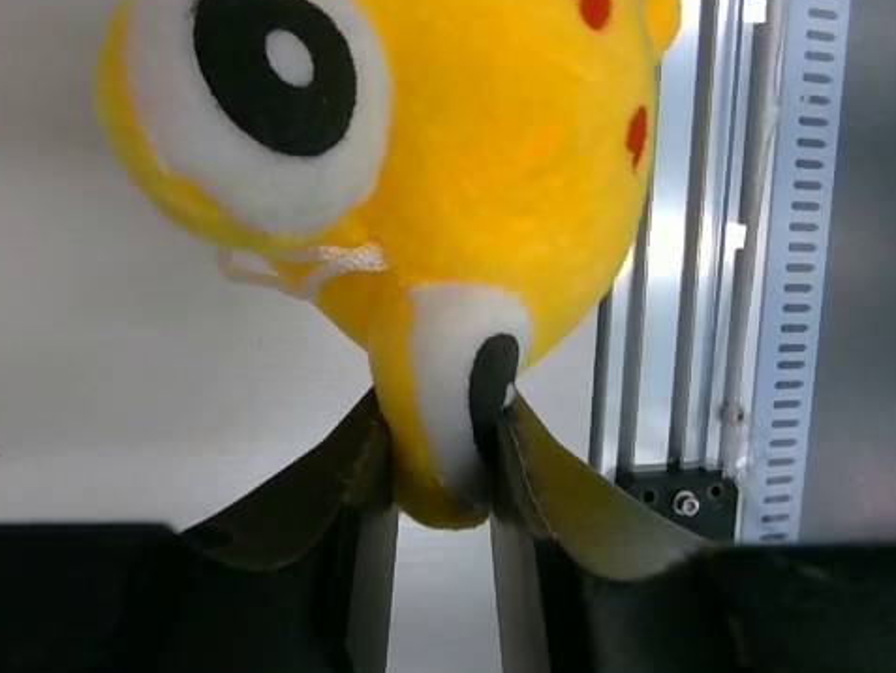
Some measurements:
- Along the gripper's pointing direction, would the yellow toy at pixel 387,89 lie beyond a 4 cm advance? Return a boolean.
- false
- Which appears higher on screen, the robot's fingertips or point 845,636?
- the robot's fingertips
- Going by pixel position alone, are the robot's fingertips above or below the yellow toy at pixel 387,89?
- below
